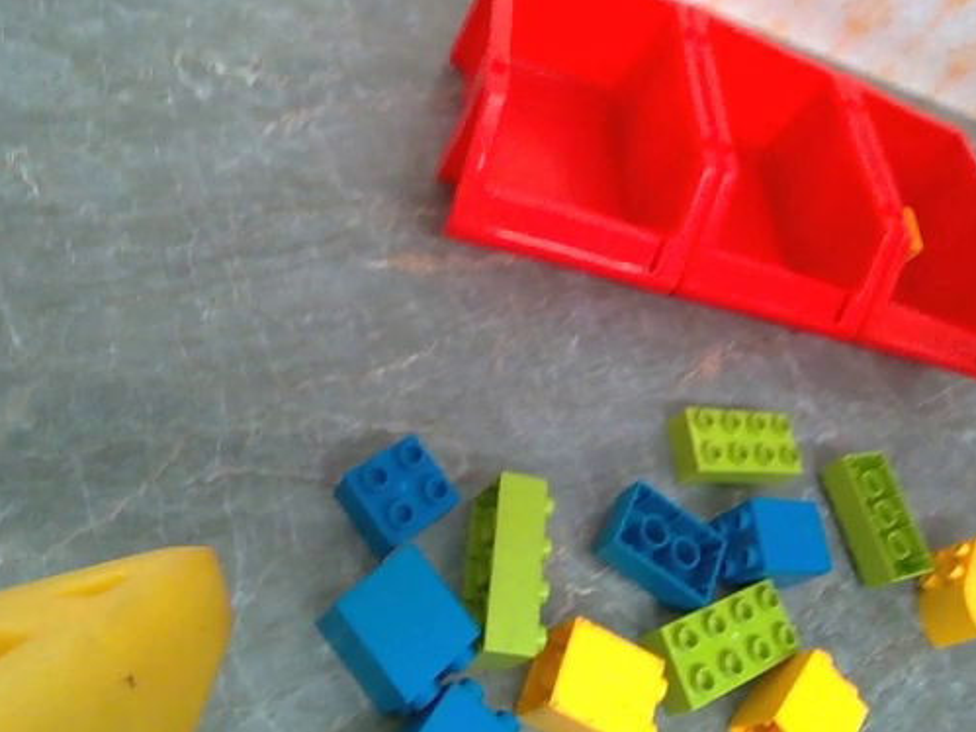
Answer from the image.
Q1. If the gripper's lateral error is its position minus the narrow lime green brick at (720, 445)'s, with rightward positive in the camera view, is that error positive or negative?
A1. negative

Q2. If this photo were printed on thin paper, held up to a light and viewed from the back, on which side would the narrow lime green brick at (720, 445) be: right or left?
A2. left

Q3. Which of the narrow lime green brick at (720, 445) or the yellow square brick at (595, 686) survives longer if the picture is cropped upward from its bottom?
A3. the narrow lime green brick

